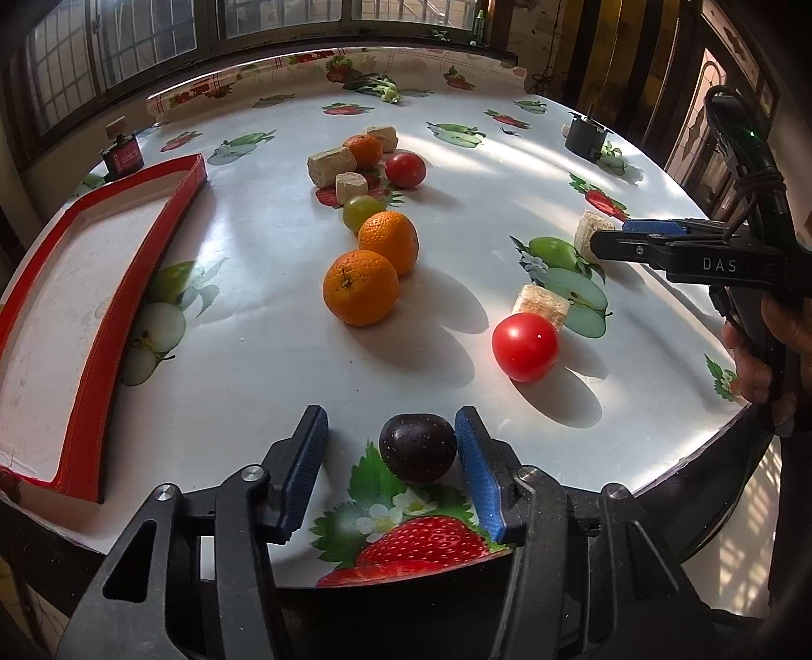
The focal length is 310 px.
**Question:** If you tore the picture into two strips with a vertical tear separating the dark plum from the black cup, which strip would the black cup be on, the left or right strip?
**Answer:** right

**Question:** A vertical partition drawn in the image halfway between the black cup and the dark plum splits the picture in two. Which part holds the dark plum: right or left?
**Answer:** left

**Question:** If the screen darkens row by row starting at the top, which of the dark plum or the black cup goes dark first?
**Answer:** the black cup

